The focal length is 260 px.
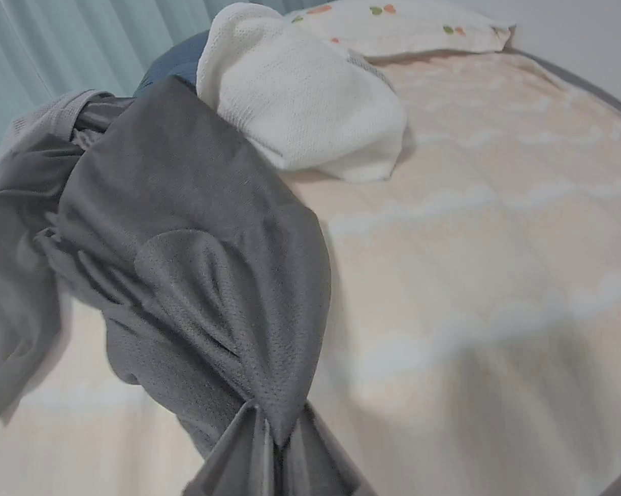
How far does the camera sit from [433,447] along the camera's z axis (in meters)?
0.069

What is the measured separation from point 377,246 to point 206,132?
4.67 inches

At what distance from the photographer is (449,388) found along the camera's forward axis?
8.1 cm

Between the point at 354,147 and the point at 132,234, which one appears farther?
the point at 354,147

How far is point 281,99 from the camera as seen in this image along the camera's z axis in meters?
0.146

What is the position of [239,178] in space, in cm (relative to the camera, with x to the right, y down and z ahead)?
(-3.6, -3.7, 13.3)

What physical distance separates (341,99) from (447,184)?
80mm

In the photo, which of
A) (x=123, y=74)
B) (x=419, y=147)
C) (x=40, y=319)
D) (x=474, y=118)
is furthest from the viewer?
(x=123, y=74)

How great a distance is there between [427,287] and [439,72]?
0.362 metres

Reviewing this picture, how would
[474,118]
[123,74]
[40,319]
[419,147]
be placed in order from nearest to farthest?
[40,319], [419,147], [474,118], [123,74]

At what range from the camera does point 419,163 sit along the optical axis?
17.1cm

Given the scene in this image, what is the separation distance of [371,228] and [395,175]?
0.170 ft

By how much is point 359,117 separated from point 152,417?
18.6 cm

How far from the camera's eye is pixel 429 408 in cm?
7.8

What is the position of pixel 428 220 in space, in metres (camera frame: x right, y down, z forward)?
(0.063, -0.015, 0.136)

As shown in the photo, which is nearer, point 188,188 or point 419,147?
point 188,188

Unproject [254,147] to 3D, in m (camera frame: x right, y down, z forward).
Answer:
(-0.036, -0.067, 0.165)

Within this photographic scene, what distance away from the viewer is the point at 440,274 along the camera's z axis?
0.373ft

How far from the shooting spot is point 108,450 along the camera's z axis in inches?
2.83

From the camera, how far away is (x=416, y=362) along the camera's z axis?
0.090 meters

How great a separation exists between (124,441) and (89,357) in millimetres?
56

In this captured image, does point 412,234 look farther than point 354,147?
No

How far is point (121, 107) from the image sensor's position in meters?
0.199
